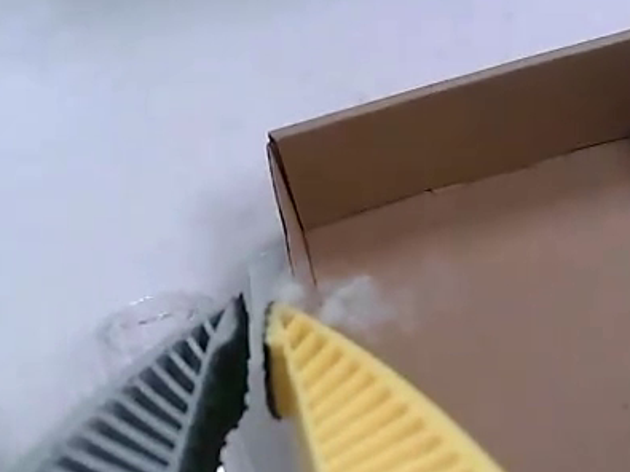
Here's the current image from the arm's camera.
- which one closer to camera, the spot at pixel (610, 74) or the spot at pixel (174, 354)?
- the spot at pixel (174, 354)
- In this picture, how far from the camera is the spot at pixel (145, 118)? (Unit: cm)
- 32.8 cm
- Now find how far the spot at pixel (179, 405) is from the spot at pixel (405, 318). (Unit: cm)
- 15.4 cm
